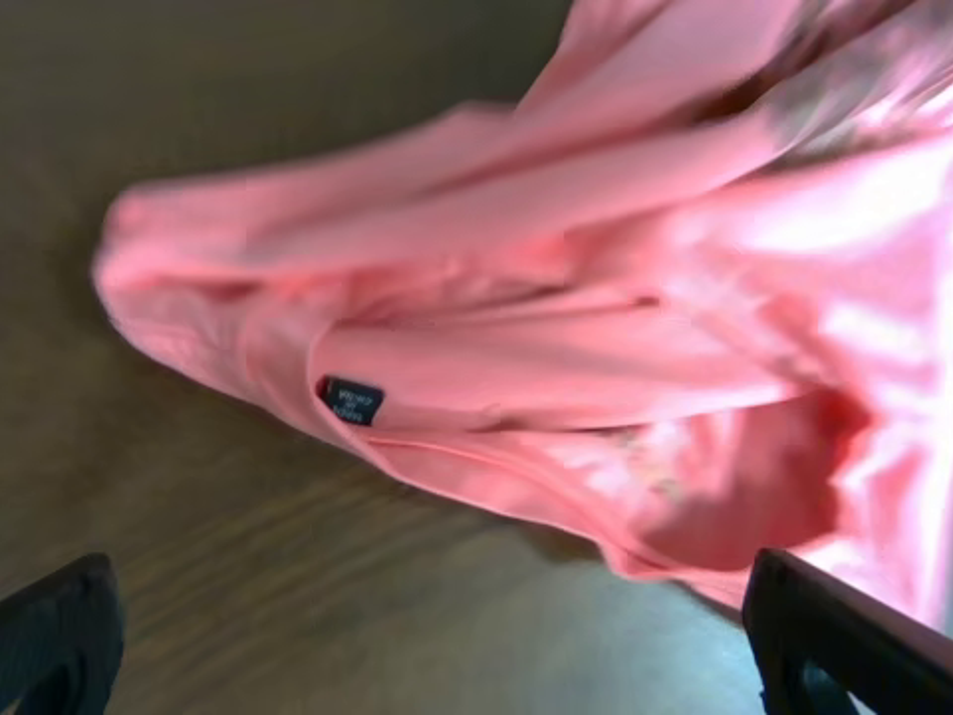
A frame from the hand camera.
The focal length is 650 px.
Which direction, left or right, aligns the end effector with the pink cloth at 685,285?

Right.

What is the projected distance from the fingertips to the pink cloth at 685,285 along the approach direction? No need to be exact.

Approximately 5 in.

